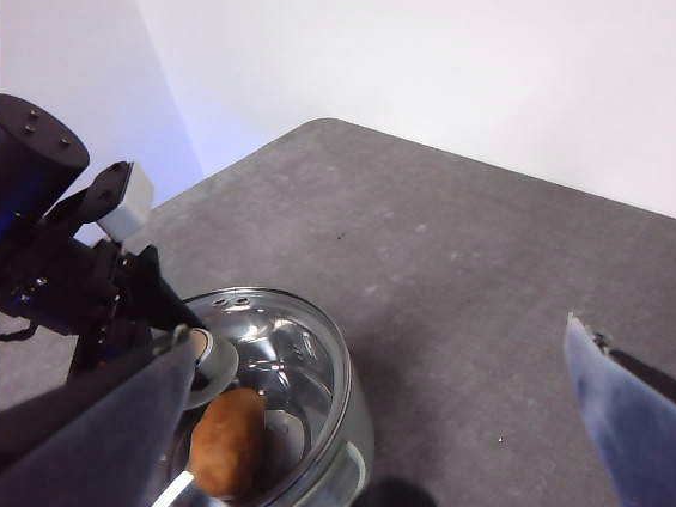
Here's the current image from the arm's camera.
How wide must the gripper open to fit around the oblong orange-brown potato near (225, 443) in mm? Leave out the unit.
60
At what distance from the camera does the oblong orange-brown potato near (225, 443) appear in mm? Leave out the unit.
442
